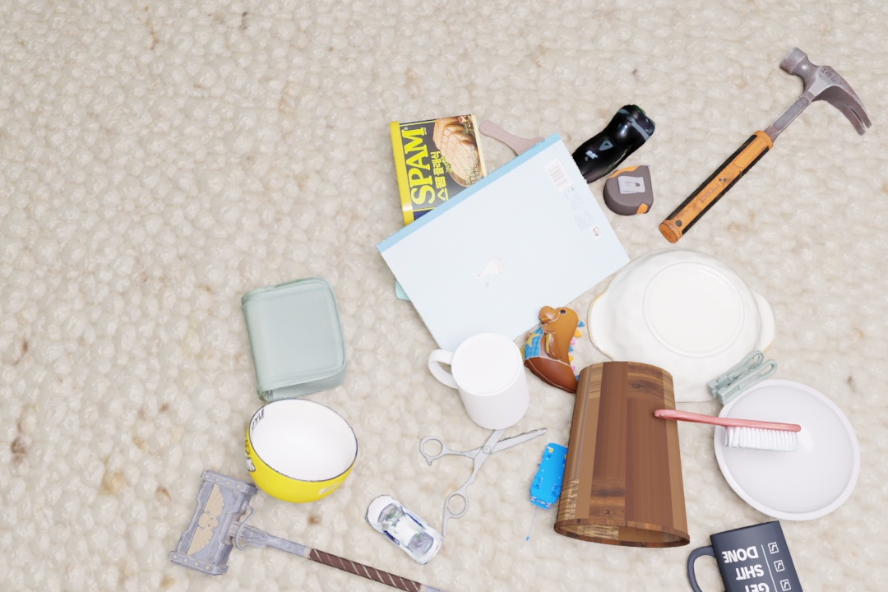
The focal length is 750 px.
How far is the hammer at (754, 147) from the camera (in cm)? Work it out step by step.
Opposite edges: (659, 224), (864, 106)
True size parallel to the image plane ≈ 29.3 cm
Apparent size = √((864 - 659)² + (224 - 106)²) = 237 px
Distance = focal length × true size / apparent size = 750 × 29.3 / 237 = 92.7 cm
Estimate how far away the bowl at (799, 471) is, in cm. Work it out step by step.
Opposite edges: (714, 450), (859, 450)
True size parallel to the image plane ≈ 15.7 cm
Apparent size = 859 - 714 = 145 px
Distance = focal length × true size / apparent size = 750 × 15.7 / 145 = 81.2 cm
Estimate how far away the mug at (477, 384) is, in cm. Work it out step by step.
Opposite edges: (428, 368), (525, 368)
True size parallel to the image plane ≈ 10.5 cm
Apparent size = 525 - 428 = 97 px
Distance = focal length × true size / apparent size = 750 × 10.5 / 97 = 81.2 cm
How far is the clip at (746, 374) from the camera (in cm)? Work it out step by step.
Opposite edges: (714, 398), (771, 359)
True size parallel to the image plane ≈ 7.4 cm
Apparent size = √((771 - 714)² + (398 - 359)²) = 69 px
Distance = focal length × true size / apparent size = 750 × 7.4 / 69 = 80.4 cm
